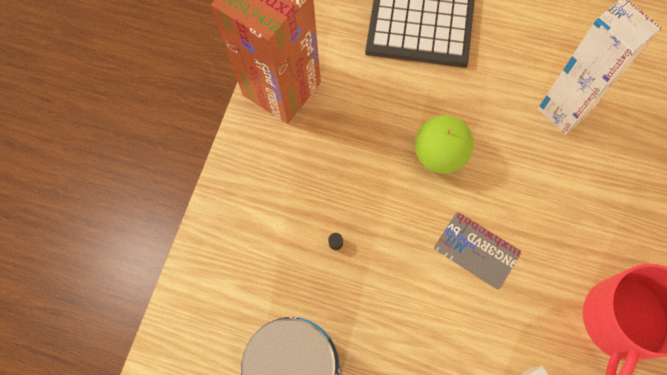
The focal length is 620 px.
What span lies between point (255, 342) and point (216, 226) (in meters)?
0.210

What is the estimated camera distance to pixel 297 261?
0.707 metres

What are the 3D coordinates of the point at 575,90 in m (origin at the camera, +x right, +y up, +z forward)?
(0.266, 0.107, 0.676)

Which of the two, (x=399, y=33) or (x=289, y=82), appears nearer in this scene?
(x=289, y=82)

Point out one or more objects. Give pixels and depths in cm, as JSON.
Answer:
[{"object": "box", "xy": [272, 50], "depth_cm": 60.1}, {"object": "cap", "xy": [336, 241], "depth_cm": 69.5}, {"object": "card", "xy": [477, 250], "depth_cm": 70.5}]

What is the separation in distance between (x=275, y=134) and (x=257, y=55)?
5.70 inches

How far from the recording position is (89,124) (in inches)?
64.56

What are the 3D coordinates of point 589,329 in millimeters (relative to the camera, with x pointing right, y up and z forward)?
(277, -153, 665)

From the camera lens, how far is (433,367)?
66.6cm

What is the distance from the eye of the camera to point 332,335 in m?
0.679

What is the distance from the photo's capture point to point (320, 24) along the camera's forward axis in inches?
31.79

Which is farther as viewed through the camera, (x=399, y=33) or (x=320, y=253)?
(x=399, y=33)

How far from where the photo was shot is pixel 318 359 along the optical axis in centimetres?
54.0

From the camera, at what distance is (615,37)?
0.576 m

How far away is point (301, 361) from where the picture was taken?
540mm

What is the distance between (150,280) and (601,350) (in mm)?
1114

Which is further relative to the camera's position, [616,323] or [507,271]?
[507,271]

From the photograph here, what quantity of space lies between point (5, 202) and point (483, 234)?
133.0cm
